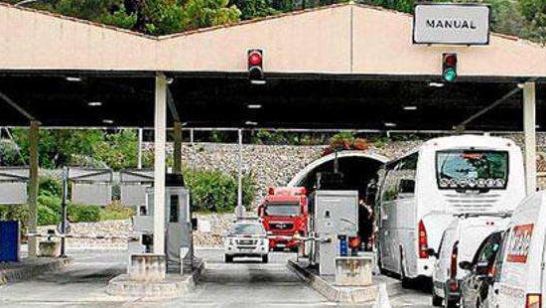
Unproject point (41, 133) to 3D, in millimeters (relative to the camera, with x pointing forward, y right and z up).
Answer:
(68795, -13071, 1147)

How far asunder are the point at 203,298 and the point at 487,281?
1250 cm

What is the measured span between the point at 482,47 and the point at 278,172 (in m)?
49.7

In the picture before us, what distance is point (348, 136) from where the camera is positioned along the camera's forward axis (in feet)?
243

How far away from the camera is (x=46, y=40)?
27.9 meters

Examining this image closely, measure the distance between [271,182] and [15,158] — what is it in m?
16.0

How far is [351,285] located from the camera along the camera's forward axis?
26494 mm

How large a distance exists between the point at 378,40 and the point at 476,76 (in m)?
2.53

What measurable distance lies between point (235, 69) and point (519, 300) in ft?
55.0

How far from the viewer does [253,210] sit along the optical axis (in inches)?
2982

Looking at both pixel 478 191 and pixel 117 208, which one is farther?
pixel 117 208

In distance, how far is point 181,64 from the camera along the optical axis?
28107 millimetres

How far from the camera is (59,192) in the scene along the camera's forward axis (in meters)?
72.4

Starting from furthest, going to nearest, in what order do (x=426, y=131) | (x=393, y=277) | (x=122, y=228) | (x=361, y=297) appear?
(x=122, y=228), (x=426, y=131), (x=393, y=277), (x=361, y=297)

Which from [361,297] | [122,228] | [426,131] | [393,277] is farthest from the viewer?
[122,228]

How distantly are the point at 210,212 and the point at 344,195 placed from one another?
4469 centimetres

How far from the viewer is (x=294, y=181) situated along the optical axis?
3002 inches

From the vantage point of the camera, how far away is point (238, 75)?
1113 inches

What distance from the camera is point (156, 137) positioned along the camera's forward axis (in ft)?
96.3

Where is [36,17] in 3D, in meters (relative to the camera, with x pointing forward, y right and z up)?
(27.81, -5.39, 3.11)

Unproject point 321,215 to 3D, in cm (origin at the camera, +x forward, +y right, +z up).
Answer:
(3055, 122, -155)

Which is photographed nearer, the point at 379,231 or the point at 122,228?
the point at 379,231
